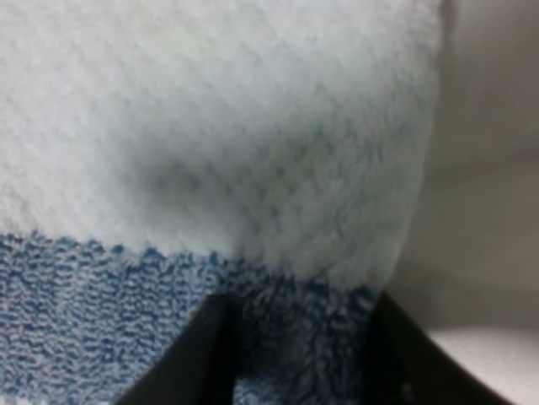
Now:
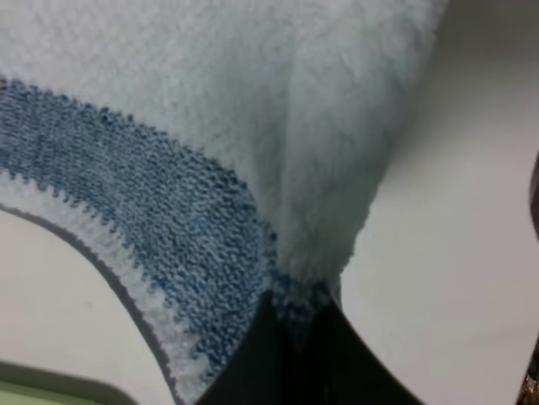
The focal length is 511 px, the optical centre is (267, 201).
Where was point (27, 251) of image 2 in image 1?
out of view
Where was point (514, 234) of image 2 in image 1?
out of view
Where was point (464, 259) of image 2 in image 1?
out of view
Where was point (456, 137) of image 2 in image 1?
out of view
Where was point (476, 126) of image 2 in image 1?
out of view
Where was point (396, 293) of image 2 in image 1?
out of view
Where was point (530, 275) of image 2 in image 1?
out of view
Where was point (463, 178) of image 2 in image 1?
out of view
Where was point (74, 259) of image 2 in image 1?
out of view
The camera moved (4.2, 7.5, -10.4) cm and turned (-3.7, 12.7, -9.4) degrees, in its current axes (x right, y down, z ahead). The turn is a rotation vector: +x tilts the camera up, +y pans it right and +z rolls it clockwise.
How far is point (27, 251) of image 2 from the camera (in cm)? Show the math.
In image 1: out of view, so can't triangulate
Depth by eye ≈ 26.8 cm
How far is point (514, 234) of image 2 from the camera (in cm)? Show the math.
In image 1: out of view, so can't triangulate
Depth by eye ≈ 22.6 cm
